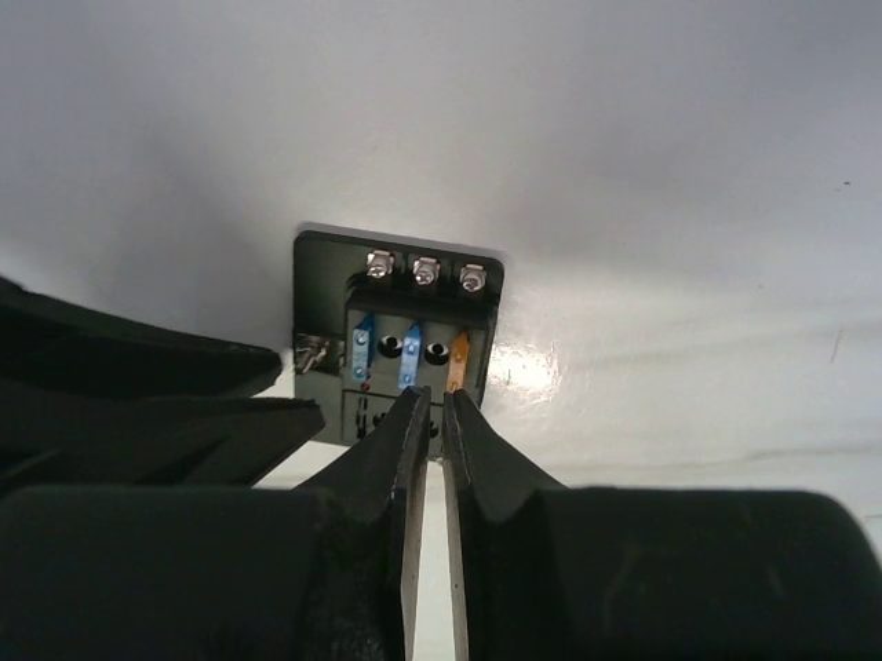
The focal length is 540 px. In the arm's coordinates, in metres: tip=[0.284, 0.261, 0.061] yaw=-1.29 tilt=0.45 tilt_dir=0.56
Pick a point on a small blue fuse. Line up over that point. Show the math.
Small blue fuse: at (363, 333)
Where the gripper would land: (439, 351)
Error right in the picture ≈ -0.023 m
Error up in the picture ≈ 0.007 m
Picture right, in the arm's axes = (cos(yaw), sin(yaw)) = (cos(-1.29), sin(-1.29)) = (0.277, -0.961)
Picture up, in the arm's axes = (-sin(yaw), cos(yaw)) = (0.961, 0.277)
Move = error right · picture right + error up · picture up = -0.023 · (0.277, -0.961) + 0.007 · (0.961, 0.277) = (0.000, 0.024) m
Goal = tip + move = (0.284, 0.261) + (0.000, 0.024) = (0.284, 0.285) m
Distance to move = √(0.000² + 0.024²) = 0.024 m
Already lined up (within 0.02 m)? 0.024 ≥ 0.02, so no
